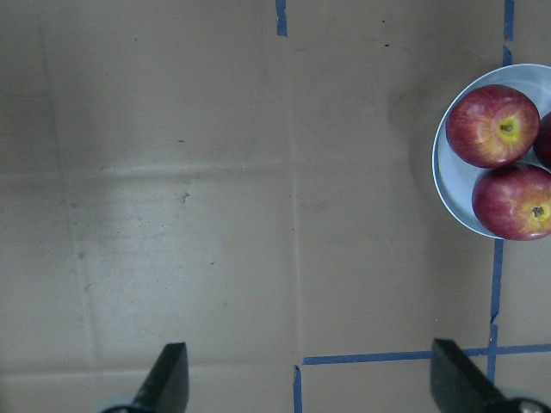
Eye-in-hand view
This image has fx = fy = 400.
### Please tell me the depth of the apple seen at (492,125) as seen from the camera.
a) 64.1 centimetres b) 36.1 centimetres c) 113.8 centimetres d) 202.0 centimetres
b

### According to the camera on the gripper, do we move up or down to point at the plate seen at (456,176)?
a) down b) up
b

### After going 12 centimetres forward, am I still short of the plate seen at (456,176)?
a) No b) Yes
b

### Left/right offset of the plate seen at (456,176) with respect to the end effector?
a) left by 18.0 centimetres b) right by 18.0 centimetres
b

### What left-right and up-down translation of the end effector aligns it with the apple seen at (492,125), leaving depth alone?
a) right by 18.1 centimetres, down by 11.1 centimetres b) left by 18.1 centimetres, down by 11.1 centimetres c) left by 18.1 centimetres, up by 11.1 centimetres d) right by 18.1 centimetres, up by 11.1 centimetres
d

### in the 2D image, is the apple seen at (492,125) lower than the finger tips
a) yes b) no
b

